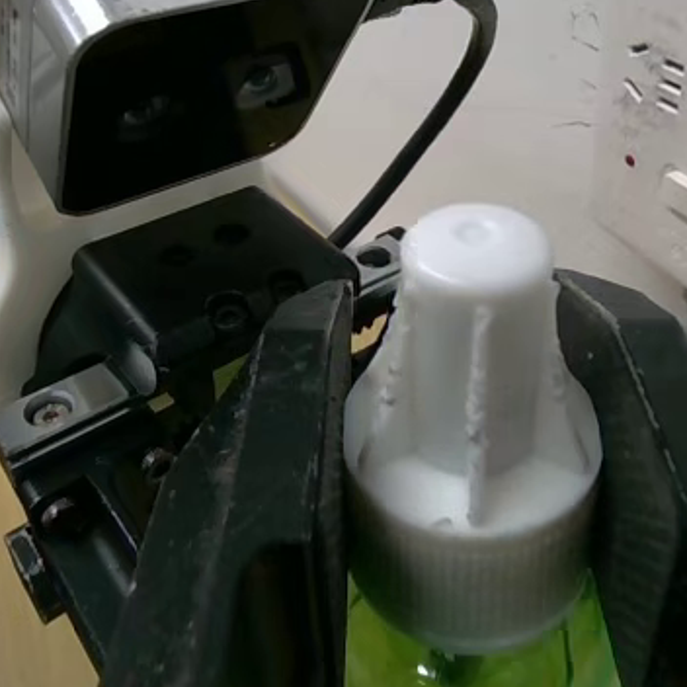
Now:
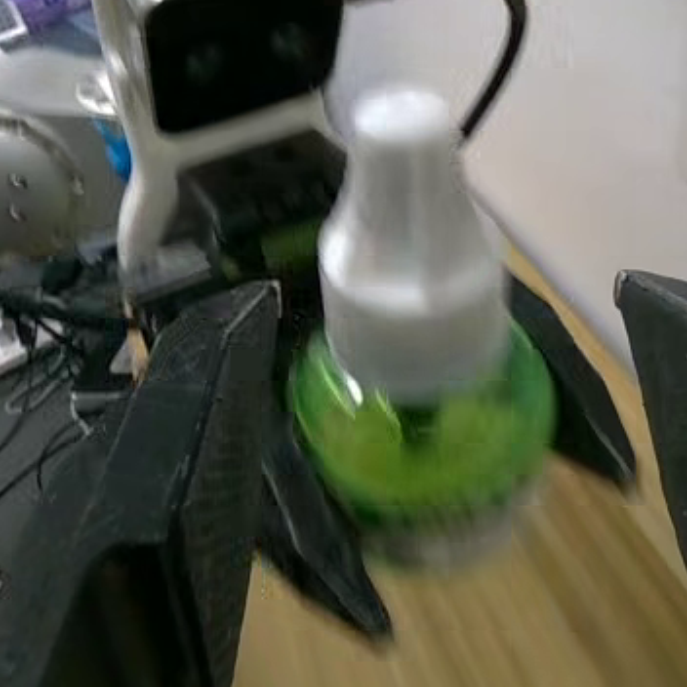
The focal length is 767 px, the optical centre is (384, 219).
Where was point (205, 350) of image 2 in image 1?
on the gripper
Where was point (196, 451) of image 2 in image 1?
on the gripper
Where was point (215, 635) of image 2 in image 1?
on the gripper
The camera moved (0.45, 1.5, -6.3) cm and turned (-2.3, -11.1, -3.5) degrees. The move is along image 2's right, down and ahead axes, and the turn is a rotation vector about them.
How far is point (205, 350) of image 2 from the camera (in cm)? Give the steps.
In image 1: it moves with the camera, so can't triangulate
Estimated depth ≈ 7.8 cm
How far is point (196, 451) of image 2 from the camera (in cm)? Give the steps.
In image 1: it moves with the camera, so can't triangulate
Estimated depth ≈ 6.5 cm
